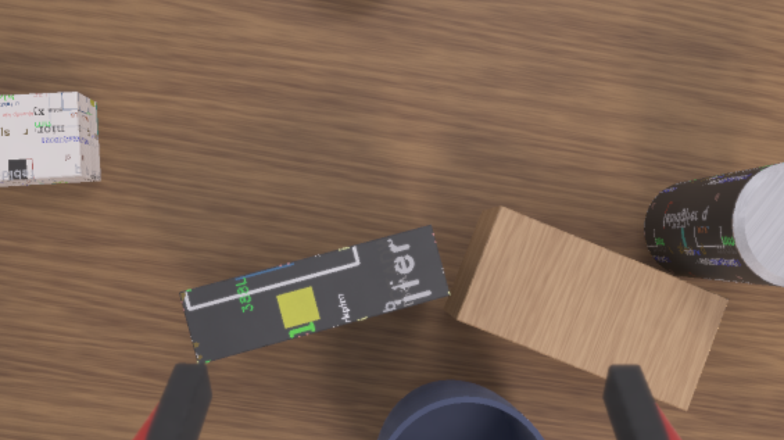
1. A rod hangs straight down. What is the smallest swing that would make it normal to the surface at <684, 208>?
90 degrees
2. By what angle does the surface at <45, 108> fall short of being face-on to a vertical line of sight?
0 degrees
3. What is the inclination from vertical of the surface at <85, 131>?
1 degree
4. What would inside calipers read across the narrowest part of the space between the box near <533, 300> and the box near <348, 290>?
0.013 meters
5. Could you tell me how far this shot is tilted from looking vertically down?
3 degrees
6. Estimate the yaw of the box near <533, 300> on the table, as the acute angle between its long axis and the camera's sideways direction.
22 degrees
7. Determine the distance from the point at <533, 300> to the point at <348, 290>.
0.112 meters
